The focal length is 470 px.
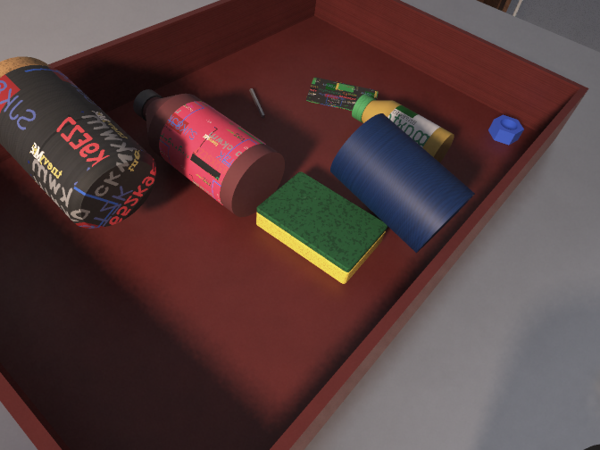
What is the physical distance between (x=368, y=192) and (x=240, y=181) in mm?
109

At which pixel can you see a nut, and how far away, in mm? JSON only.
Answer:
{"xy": [505, 129], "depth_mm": 553}

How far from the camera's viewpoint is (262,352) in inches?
14.31

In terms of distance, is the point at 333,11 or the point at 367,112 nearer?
the point at 367,112

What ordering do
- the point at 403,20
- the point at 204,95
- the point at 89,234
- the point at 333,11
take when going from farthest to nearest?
the point at 333,11
the point at 403,20
the point at 204,95
the point at 89,234

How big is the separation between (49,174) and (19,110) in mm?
58

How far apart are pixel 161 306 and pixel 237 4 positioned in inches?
15.66

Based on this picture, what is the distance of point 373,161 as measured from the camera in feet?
1.230

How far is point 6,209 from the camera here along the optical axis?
1.398ft

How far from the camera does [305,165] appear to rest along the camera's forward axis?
0.503 m

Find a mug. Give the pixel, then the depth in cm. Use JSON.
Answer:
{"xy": [399, 180], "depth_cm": 36.8}

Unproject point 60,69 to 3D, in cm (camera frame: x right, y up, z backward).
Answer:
(-23.1, 15.0, -45.4)

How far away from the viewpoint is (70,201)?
0.336 meters

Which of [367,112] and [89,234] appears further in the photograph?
[367,112]

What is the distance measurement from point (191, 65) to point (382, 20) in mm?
271

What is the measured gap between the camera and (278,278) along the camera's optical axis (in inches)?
16.07

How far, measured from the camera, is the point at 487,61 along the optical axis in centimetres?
57.9

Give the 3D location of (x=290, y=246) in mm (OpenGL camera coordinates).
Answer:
(-8, -20, -426)

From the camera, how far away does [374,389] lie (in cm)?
35.6

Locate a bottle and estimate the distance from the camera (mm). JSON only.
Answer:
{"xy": [211, 150], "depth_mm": 411}

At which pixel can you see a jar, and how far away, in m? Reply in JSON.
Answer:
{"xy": [64, 142], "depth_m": 0.340}
